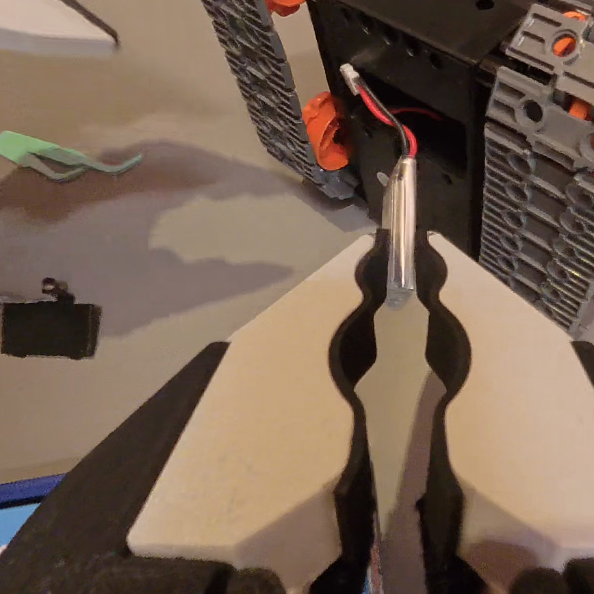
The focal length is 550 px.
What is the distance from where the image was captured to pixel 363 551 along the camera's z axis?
0.194 metres

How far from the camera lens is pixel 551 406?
0.249ft

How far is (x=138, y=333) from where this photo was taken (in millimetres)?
283

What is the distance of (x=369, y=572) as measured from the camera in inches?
7.47

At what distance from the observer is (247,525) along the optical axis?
0.223 feet

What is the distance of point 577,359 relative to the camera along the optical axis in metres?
0.083

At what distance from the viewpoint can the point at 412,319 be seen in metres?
0.233

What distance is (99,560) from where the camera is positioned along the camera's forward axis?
6.8cm

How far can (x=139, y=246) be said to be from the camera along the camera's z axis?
11.87 inches
